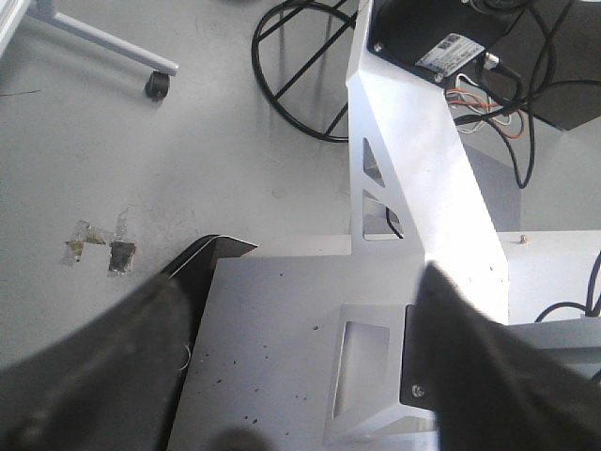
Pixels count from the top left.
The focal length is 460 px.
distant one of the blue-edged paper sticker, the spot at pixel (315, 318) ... not found
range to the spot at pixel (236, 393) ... 71.2 centimeters
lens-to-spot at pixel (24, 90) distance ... 104.7 centimeters
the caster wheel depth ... 114.8 centimeters
